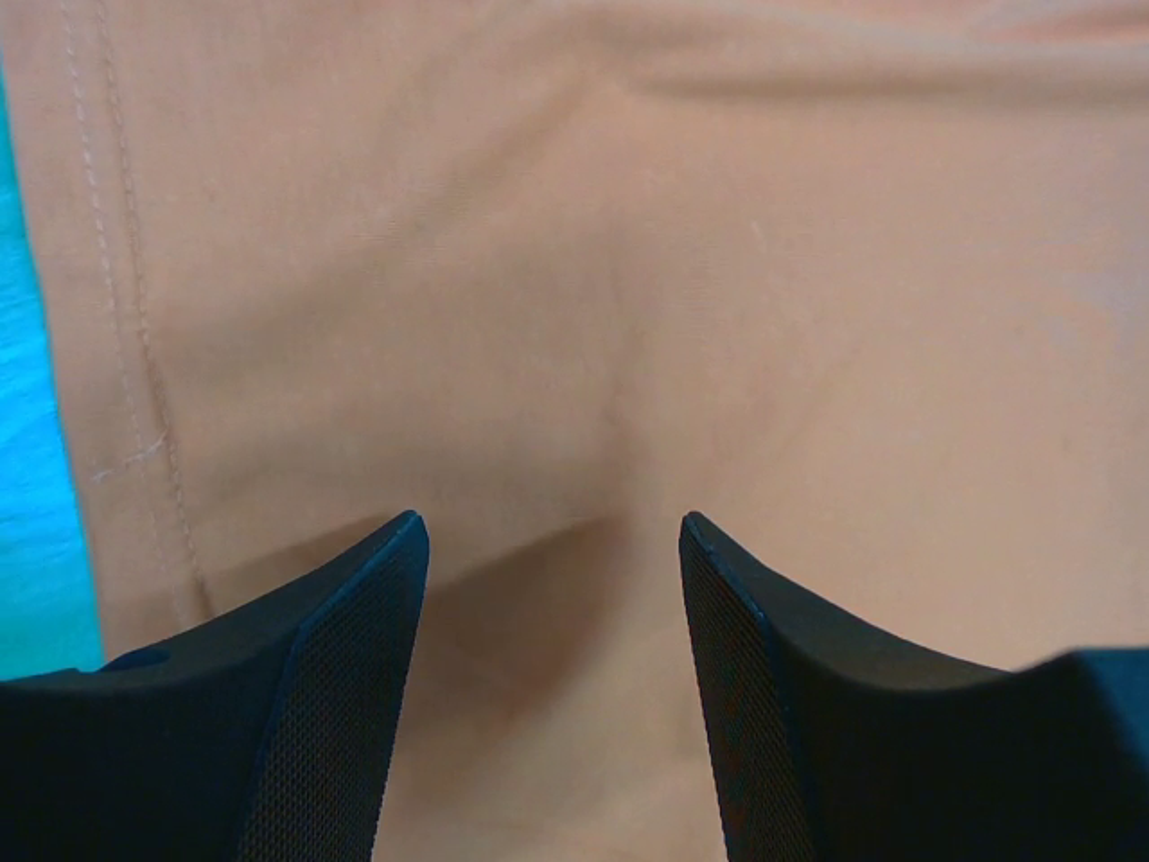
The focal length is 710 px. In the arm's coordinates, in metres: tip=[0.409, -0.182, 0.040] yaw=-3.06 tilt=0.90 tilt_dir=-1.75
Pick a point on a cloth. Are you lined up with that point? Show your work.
Cloth: pixel (557, 277)
Spot straight below the gripper: (531, 519)
Error right in the image ≈ 0.006 m
Error up in the image ≈ 0.056 m
Image right, in the arm's axes = (cos(yaw), sin(yaw)) = (cos(-3.06), sin(-3.06)) = (-0.997, -0.082)
Image up, in the arm's axes = (-sin(yaw), cos(yaw)) = (0.082, -0.997)
Move = error right × image right + error up × image up = 0.006 × (-0.997, -0.082) + 0.056 × (0.082, -0.997) = (-0.001, -0.056) m
Target = tip + move = (0.409, -0.182) + (-0.001, -0.056) = (0.408, -0.238) m
Distance to move = √((-0.001)² + (-0.056)²) = 0.056 m
Lined up (within 0.02 m)? 0.056 ≥ 0.02, so no
